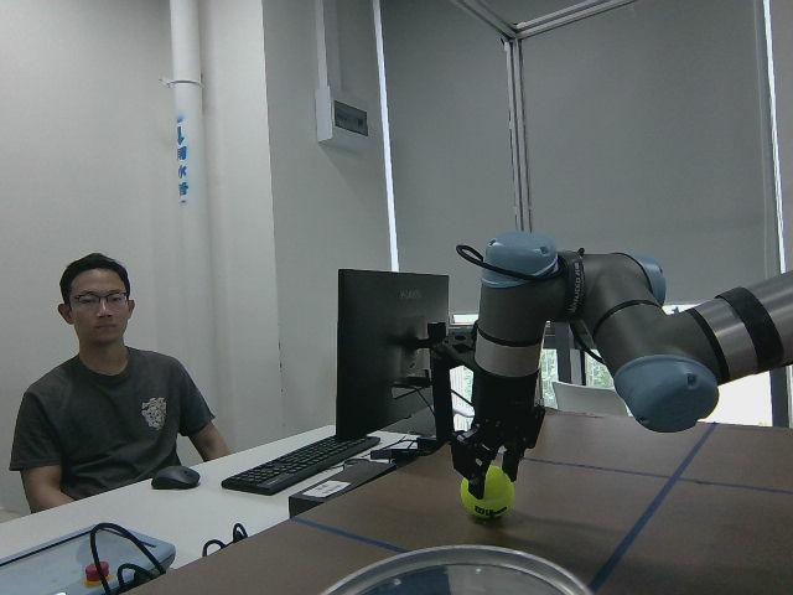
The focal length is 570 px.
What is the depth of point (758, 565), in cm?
57.3
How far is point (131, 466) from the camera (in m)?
1.560
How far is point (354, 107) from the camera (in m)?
2.727
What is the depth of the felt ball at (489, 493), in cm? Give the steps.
Real size ≈ 6.7 cm
Opposite edges: (463, 506), (512, 483)
Apparent size = √((512 − 463)² + (506 − 483)²) = 54 px
Depth = focal length × real size / apparent size = 570 × 6.7 / 54 = 70.7 cm
